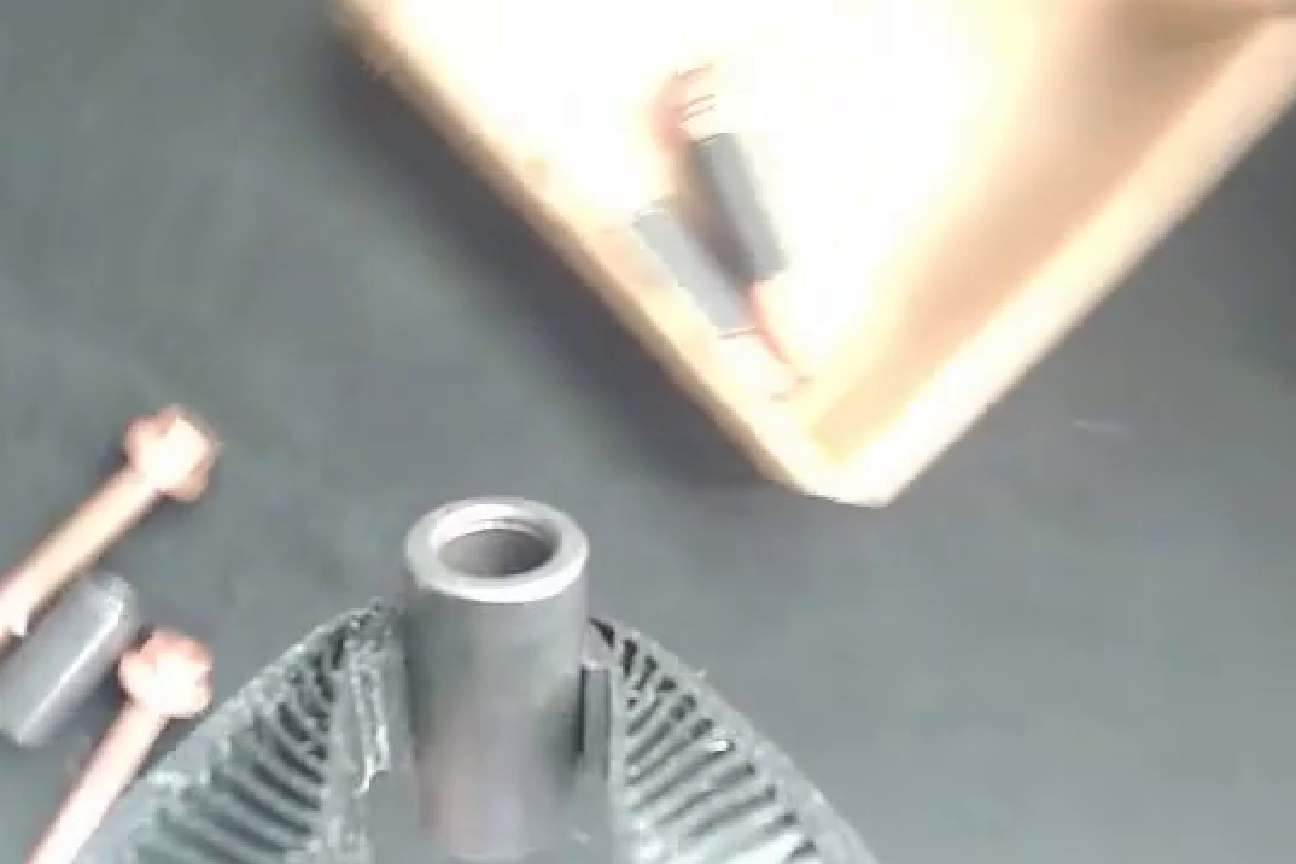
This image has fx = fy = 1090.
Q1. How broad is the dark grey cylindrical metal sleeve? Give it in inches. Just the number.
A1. 0.7

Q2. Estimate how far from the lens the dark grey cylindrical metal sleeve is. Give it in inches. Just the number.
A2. 4.7

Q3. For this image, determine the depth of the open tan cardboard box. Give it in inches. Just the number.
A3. 9.5

